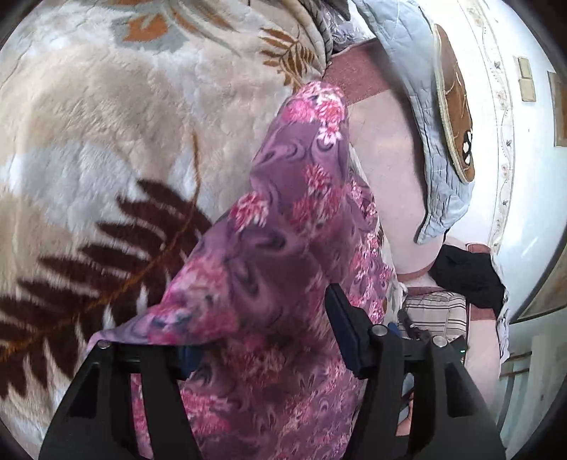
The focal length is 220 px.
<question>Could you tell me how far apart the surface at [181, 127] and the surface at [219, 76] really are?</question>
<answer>~5.7 centimetres</answer>
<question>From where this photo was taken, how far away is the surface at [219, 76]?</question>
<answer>~12.2 centimetres</answer>
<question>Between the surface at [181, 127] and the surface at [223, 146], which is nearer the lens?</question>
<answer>the surface at [181, 127]</answer>
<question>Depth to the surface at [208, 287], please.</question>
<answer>~8.6 centimetres</answer>
